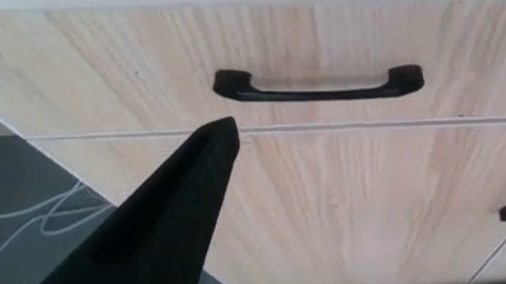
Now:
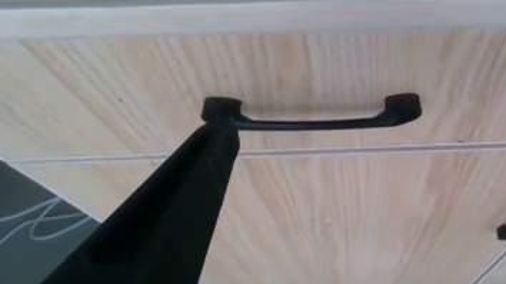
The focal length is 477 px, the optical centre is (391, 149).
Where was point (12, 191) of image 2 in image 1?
[25, 182]
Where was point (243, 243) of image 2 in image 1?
[251, 226]
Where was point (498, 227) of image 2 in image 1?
[500, 209]
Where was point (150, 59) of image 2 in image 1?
[166, 30]
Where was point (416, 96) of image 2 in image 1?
[418, 67]
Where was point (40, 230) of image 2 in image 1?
[51, 225]
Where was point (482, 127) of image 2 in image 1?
[482, 101]
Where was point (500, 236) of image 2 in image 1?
[503, 218]
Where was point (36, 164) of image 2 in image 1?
[54, 142]
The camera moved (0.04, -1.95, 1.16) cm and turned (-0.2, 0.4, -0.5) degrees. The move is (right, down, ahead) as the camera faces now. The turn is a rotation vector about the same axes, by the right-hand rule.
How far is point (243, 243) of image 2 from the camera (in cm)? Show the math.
Match in image 1: (251, 226)
Lens distortion: small
Without the rotation = (251, 226) rotated by (0.2, -0.4, 0.5) degrees = (247, 223)
Parallax in y = 223 − 243 = -20 px
Pixels from centre = 223 − 149 = 74 px
Depth = (focal length × move down − pixels from centre × move ahead) ÷ parallax = (477 × (-1.95) − 74 × 1.16) ÷ (-20) = (-930.15 − 85.84) ÷ (-20) = -1015.99 ÷ (-20) = 50.8 cm
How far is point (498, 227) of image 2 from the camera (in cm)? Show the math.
Match in image 1: (500, 209)
Lens distortion: small
Without the rotation = (500, 209) rotated by (0.2, -0.4, 0.5) degrees = (496, 208)
Parallax in y = 208 − 227 = -19 px
Pixels from centre = 208 − 149 = 59 px
Depth = (focal length × move down − pixels from centre × move ahead) ÷ parallax = (477 × (-1.95) − 59 × 1.16) ÷ (-19) = (-930.15 − 68.44) ÷ (-19) = -998.59 ÷ (-19) = 52.6 cm
